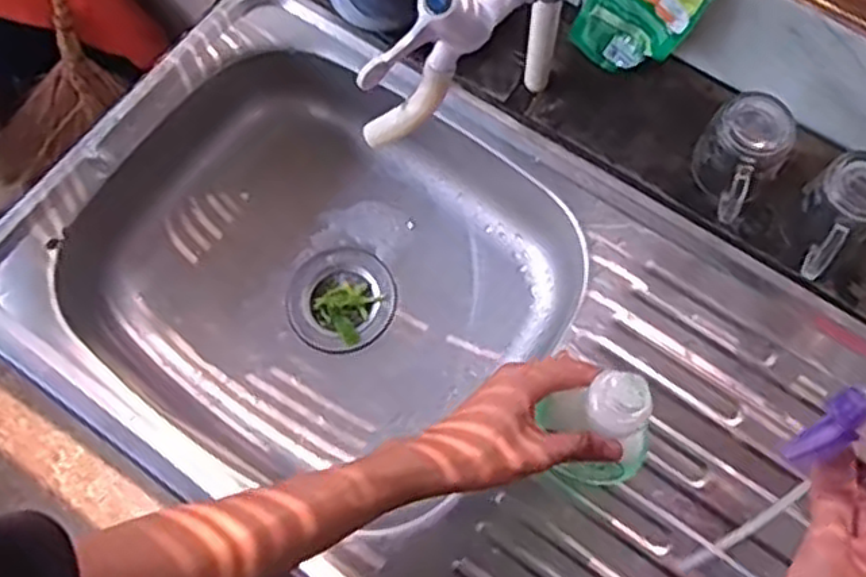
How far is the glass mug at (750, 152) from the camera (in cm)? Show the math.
Edges: (779, 99), (705, 198)
Real span ≈ 10.3 cm
Apparent span = sqrt((779 - 705)^2 + (198 - 99)^2) = 124 px
Focal length ≈ 830 px
Distance from the camera = focal length * real span / apparent span = 830 * 10.3 / 124 = 68.9 cm
